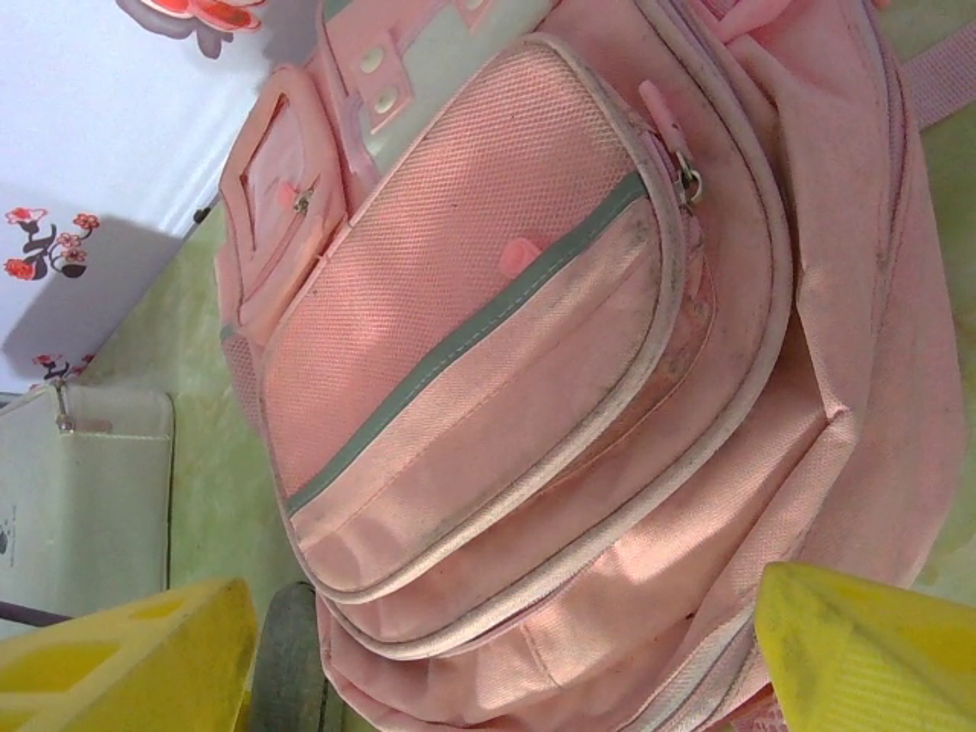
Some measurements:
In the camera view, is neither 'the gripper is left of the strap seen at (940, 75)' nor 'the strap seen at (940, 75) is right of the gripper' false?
yes
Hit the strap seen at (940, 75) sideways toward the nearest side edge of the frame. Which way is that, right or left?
right
